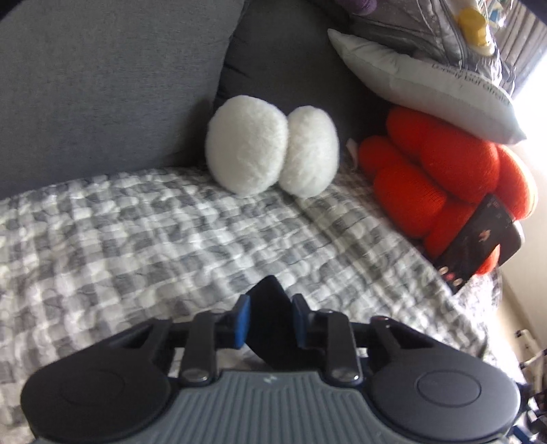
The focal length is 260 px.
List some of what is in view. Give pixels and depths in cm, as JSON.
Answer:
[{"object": "orange knitted knot cushion", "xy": [438, 171], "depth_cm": 32.1}, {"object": "grey-and-white checked quilt", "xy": [137, 232], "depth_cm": 21.1}, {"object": "black phone", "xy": [479, 239], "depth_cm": 28.5}]

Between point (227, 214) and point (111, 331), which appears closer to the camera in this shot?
point (111, 331)

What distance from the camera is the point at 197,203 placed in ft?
0.866

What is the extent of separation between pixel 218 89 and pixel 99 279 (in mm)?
292

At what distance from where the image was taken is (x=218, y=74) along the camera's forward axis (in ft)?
0.882

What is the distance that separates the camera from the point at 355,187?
406 mm

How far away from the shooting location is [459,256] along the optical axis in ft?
1.005

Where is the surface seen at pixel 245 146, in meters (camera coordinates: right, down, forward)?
(-0.023, -0.095, 0.243)

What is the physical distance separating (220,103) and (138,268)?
0.259m

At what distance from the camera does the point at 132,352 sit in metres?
0.064

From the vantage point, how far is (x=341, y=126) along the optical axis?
41.7 cm

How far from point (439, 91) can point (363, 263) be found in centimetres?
27.6

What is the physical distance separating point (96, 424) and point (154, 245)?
0.191 meters

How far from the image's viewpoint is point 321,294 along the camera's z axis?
24.5 centimetres

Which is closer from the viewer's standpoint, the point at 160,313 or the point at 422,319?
the point at 160,313

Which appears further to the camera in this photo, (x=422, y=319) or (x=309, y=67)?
(x=309, y=67)

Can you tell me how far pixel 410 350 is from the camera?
6.6cm

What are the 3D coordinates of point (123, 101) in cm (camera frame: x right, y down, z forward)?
(-13.6, -13.1, 18.4)
